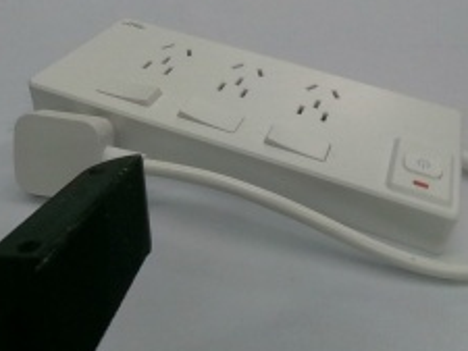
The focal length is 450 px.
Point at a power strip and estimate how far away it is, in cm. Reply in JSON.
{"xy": [213, 106], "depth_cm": 22.3}
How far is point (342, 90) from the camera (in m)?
0.252
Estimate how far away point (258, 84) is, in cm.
24.5
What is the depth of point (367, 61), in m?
0.333
